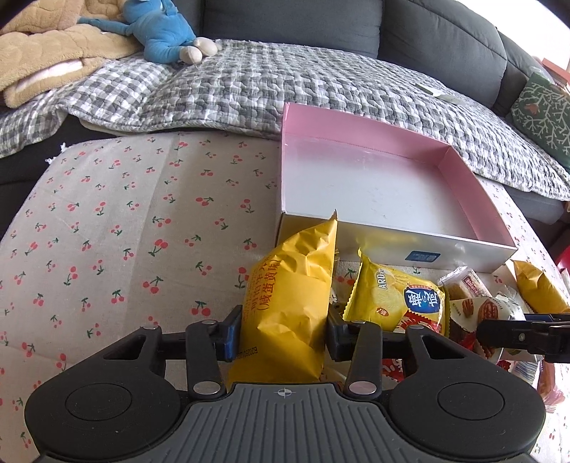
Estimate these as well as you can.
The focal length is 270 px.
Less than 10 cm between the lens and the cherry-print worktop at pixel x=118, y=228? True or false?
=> False.
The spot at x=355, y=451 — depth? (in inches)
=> Around 1.6 in.
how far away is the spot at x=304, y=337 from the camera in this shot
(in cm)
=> Around 11.1 cm.
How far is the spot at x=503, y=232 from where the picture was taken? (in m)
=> Around 0.219 m.
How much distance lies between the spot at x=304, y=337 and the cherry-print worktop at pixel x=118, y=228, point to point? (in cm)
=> Around 19.6 cm.
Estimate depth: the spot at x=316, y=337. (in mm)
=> Around 114 mm.
